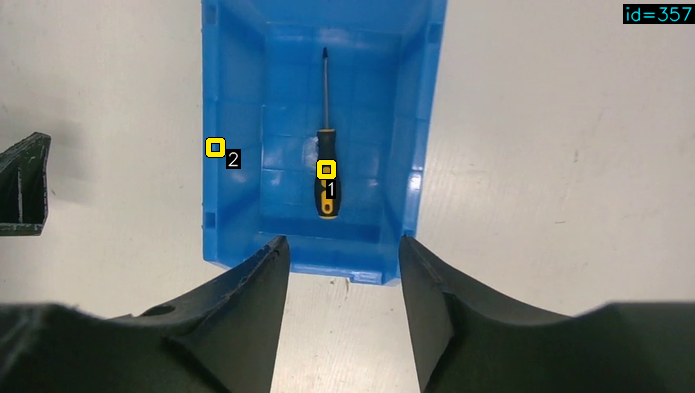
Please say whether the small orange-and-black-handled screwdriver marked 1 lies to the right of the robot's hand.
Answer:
No.
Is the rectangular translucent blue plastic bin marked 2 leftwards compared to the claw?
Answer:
Yes.
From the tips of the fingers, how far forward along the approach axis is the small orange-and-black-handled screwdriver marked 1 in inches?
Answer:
5.9
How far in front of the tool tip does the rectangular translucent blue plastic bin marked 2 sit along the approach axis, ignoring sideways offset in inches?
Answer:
3.9
